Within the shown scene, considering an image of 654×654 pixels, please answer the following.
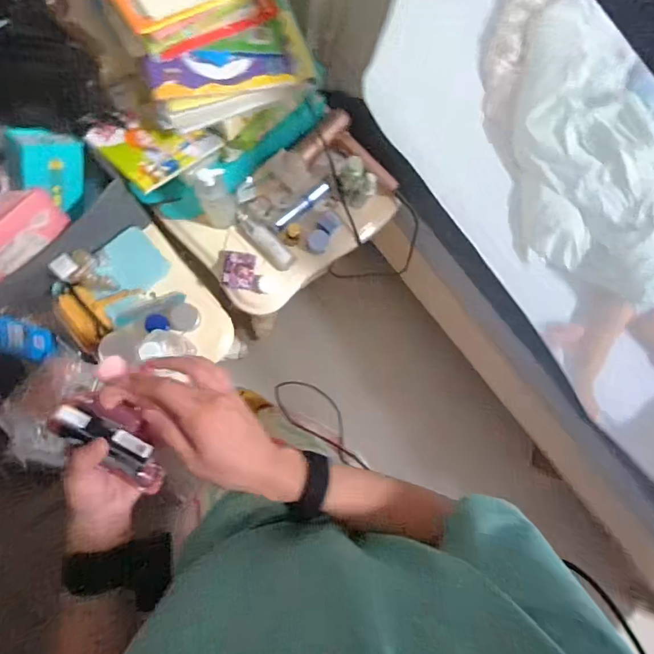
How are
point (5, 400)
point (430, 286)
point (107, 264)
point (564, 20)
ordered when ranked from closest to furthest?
point (5, 400) < point (107, 264) < point (564, 20) < point (430, 286)

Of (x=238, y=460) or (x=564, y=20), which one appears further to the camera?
(x=564, y=20)

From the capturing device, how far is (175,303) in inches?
32.62

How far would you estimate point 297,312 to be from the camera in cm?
153.8

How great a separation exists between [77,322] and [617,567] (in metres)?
1.528

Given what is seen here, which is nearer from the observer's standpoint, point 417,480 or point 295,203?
point 295,203

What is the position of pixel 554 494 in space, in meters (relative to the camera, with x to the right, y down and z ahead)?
(0.683, 0.504, 1.341)

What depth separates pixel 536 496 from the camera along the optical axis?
138.0 centimetres

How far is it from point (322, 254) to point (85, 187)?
416 millimetres

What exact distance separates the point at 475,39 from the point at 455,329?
717 millimetres

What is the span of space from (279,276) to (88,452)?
0.541 m

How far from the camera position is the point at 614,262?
0.880 metres

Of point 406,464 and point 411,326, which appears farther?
point 406,464

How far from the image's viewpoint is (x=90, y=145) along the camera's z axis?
0.670 meters

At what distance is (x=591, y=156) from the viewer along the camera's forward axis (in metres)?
0.857

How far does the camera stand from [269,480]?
0.397 m

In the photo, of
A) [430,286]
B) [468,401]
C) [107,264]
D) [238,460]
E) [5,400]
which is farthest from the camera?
[468,401]

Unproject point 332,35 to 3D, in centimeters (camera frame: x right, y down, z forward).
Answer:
(1.1, -52.7, 80.8)

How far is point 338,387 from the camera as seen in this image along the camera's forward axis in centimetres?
161.4

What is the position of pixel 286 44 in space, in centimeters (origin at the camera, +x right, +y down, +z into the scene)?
(-6.1, -42.2, 66.6)

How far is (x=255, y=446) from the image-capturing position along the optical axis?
0.404 meters

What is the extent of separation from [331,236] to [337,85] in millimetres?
299

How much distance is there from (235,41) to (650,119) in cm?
75.6
